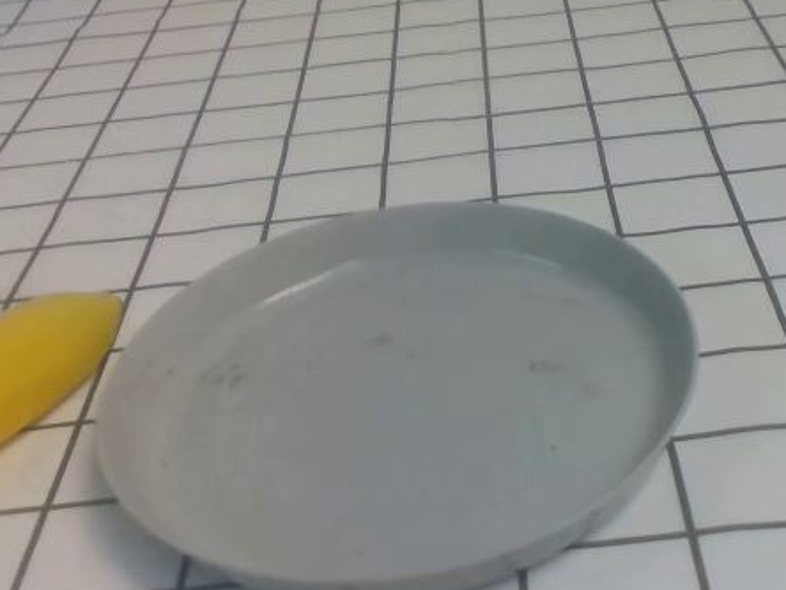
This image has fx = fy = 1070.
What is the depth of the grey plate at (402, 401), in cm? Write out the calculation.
Actual span ≈ 18.9 cm
Edges: (97, 445), (694, 364)
Apparent span = √((694 - 97)² + (445 - 364)²) = 602 px
Distance from the camera = focal length · actual span / apparent span = 1070 · 18.9 / 602 = 33.6 cm
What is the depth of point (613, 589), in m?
0.295
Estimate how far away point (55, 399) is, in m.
0.371
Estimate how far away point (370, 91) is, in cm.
53.8
